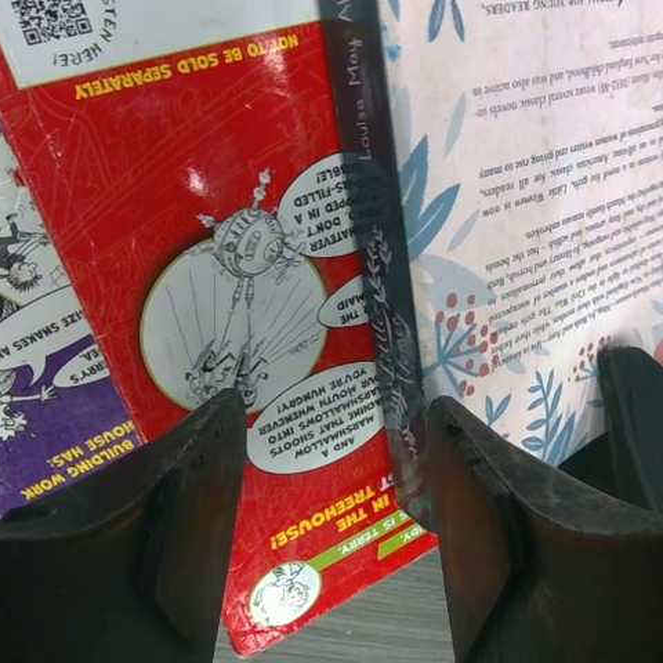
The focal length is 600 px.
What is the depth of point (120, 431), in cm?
17.0
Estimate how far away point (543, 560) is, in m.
0.062
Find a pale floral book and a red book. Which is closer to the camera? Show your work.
Pale floral book: at (555, 95), depth ≈ 14.3 cm
Red book: at (165, 100), depth ≈ 12.3 cm
Comparison: 12.3 < 14.3
Closer: red book
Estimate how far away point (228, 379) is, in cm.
15.0
